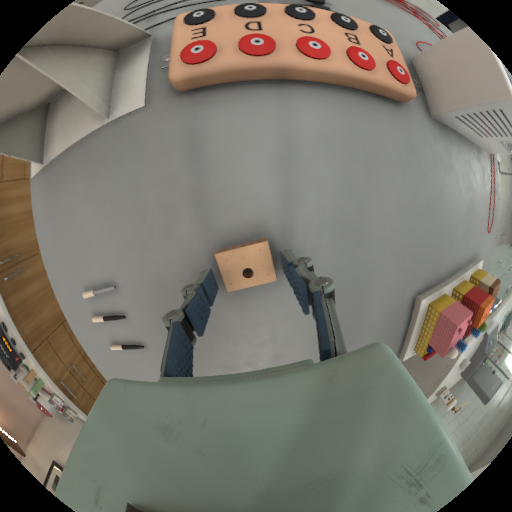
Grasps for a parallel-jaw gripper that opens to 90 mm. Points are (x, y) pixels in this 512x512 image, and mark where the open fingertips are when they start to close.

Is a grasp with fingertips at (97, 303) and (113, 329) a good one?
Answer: Yes

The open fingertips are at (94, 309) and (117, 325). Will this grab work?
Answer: No

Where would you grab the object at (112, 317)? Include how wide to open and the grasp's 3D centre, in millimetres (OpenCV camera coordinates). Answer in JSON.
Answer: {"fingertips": [[101, 303], [115, 329]], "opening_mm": 50, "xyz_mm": [-232, 96, 222]}

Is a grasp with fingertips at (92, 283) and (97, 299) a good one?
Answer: Yes

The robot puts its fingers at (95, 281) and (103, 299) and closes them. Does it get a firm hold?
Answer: Yes

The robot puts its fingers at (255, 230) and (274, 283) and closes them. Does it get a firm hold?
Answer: Yes

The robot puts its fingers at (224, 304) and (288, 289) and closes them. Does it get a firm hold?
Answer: No

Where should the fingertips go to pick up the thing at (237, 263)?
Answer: [[212, 272], [281, 255]]

